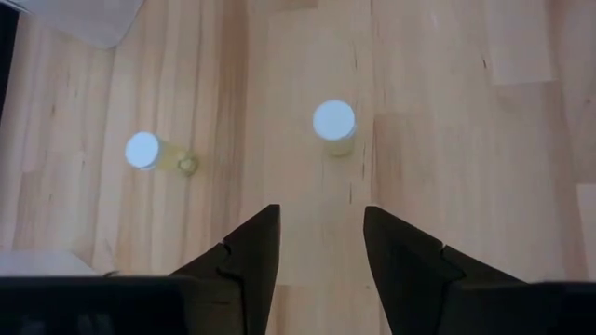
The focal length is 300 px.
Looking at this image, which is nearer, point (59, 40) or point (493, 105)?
point (493, 105)

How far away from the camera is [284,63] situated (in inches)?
10.82

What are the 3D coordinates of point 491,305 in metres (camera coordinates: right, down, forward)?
(0.030, 0.021, 0.046)

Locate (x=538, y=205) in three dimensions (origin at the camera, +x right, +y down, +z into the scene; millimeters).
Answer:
(176, 26, 220)

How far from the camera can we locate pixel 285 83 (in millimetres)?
271

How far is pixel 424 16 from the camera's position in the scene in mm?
259

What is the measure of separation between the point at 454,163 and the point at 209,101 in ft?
0.720

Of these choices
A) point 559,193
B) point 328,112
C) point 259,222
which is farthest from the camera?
point 559,193

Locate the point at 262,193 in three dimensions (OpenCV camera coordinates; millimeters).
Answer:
(-33, 19, 258)

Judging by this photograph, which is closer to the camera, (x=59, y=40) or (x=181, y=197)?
(x=181, y=197)

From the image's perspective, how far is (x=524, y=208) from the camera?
0.221 meters

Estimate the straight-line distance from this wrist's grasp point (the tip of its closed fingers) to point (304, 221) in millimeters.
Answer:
140

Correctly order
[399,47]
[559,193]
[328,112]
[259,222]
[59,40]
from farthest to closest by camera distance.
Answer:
[59,40]
[399,47]
[559,193]
[328,112]
[259,222]

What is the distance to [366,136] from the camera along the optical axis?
9.87 inches

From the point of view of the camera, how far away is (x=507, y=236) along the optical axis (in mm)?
220

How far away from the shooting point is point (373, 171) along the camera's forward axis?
24.5 cm

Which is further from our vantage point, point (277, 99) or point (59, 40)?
point (59, 40)

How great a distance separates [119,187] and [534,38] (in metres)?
0.381

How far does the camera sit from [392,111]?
250 millimetres

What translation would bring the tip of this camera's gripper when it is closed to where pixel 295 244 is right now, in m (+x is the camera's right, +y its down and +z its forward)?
(-0.014, 0.041, 0.136)

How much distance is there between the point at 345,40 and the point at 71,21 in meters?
0.272

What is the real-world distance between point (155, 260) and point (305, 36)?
0.242 meters

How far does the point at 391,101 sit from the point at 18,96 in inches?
15.32

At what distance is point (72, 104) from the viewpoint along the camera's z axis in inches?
12.14

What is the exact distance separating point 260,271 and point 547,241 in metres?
0.237

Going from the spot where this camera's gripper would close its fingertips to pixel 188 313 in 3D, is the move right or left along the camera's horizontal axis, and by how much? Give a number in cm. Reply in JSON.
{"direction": "left", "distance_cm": 2.4}

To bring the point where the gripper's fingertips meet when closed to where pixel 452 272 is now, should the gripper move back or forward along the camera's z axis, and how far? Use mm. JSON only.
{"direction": "back", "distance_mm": 48}
